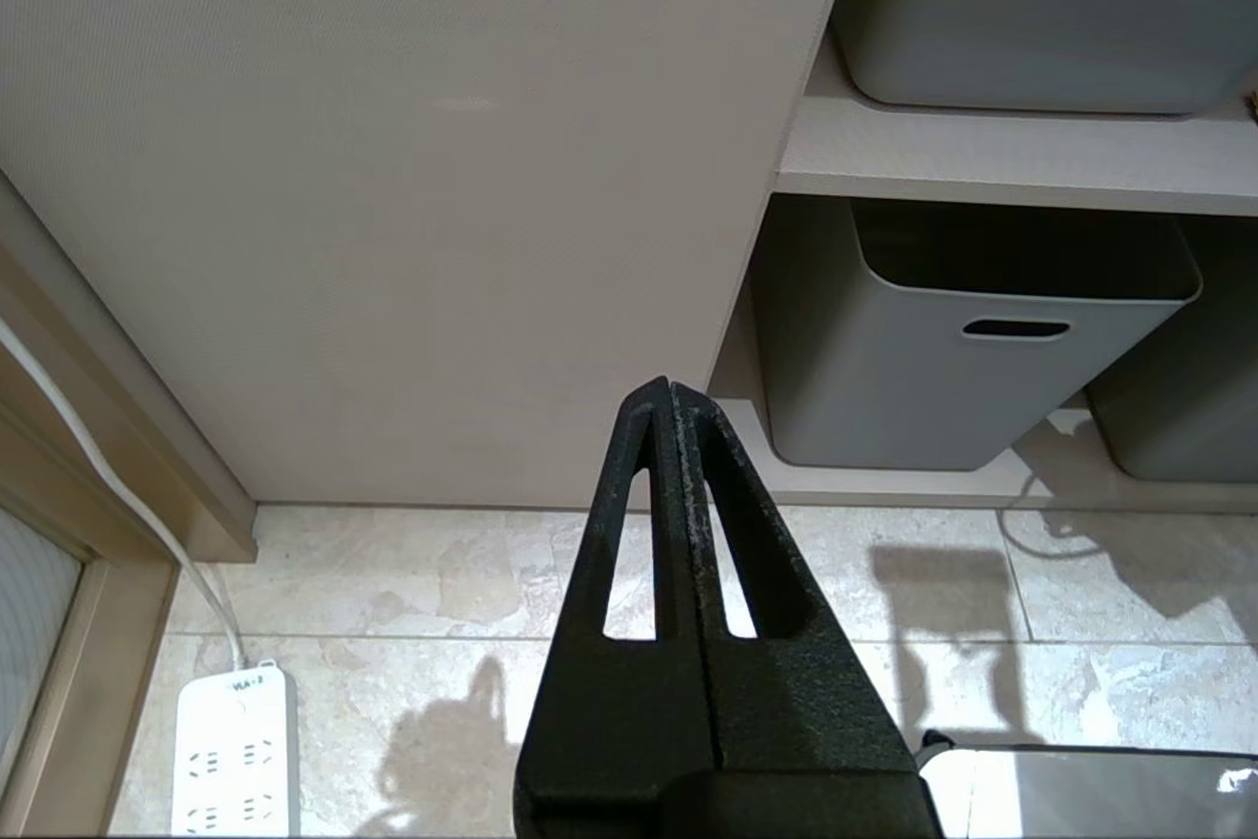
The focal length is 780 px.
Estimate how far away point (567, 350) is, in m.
0.57
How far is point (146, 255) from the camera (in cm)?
46.8
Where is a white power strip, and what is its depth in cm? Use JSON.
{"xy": [235, 736], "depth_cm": 68.3}
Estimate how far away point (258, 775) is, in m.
0.67
